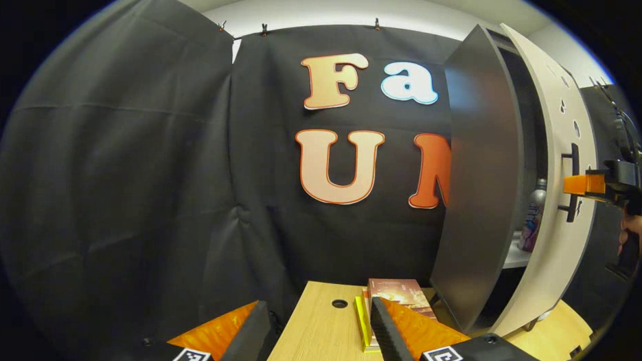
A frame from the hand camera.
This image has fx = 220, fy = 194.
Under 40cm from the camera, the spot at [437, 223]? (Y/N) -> N
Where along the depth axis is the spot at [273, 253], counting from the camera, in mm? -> 917mm
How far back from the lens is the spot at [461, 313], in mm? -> 356mm
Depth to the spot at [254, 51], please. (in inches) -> 35.0in
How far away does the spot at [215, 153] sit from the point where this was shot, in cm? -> 78.6cm
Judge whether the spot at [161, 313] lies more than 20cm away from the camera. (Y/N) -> Y
